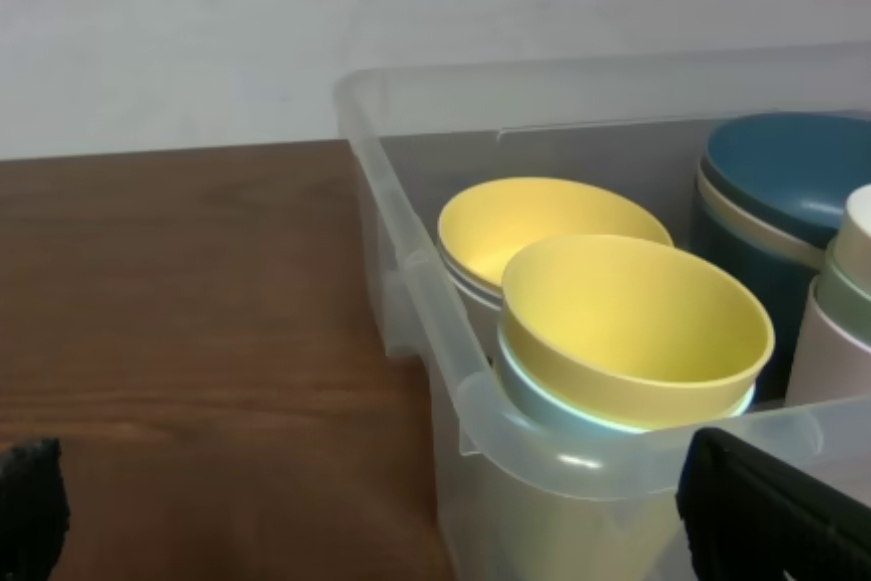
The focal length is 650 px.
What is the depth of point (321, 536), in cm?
27.0
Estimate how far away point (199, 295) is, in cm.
41.6
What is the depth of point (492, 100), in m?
0.38
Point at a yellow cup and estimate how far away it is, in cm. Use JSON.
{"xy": [635, 335], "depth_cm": 22.0}
